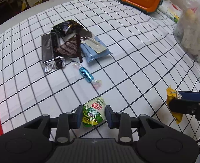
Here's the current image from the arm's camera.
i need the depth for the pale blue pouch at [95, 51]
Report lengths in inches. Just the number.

8.6

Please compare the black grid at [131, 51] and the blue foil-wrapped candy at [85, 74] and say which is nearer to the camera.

blue foil-wrapped candy

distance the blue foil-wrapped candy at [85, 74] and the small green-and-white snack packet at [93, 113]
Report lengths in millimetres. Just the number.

88

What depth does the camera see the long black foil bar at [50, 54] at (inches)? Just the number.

8.2

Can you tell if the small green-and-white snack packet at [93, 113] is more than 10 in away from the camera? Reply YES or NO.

NO

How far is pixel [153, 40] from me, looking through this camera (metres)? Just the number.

0.294

